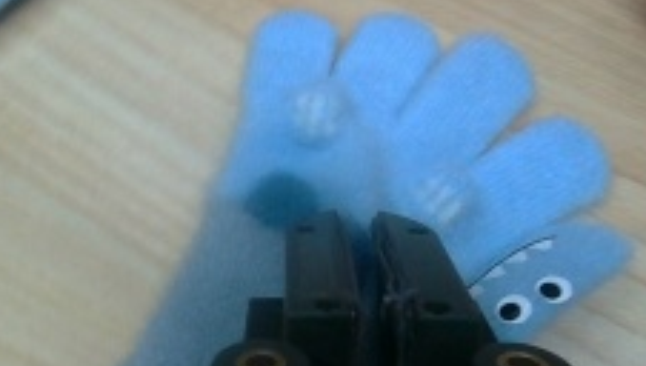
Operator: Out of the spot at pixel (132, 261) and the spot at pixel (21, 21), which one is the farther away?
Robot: the spot at pixel (21, 21)
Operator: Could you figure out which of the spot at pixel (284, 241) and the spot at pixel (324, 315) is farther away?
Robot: the spot at pixel (284, 241)
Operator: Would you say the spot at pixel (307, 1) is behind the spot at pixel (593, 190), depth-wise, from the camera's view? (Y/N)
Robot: Y
